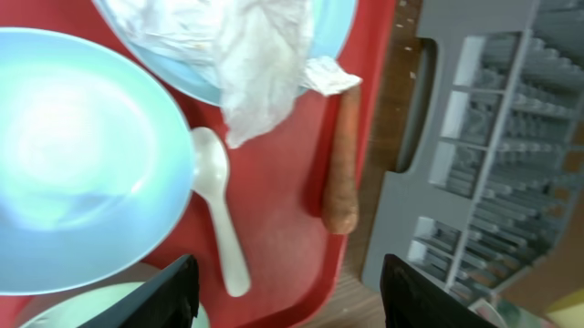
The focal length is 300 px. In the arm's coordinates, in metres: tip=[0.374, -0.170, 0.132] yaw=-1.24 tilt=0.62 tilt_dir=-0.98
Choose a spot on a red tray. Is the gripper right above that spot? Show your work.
Red tray: at (295, 253)
Going straight down, the gripper lands at: (198, 183)
Offset right in the picture ~ 0.104 m
Offset up in the picture ~ -0.115 m
Picture right, in the arm's axes = (cos(yaw), sin(yaw)) = (cos(-1.24), sin(-1.24)) = (0.325, -0.946)
Picture up, in the arm's axes = (-sin(yaw), cos(yaw)) = (0.946, 0.325)
Move = offset right * picture right + offset up * picture up = 0.104 * (0.325, -0.946) + (-0.115) * (0.946, 0.325) = (-0.075, -0.136) m
New position = tip + move = (0.374, -0.170) + (-0.075, -0.136) = (0.299, -0.306) m
Distance to move = sqrt((-0.075)**2 + (-0.136)**2) = 0.155 m
Lined up (within 0.02 m)? 0.155 >= 0.02, so no
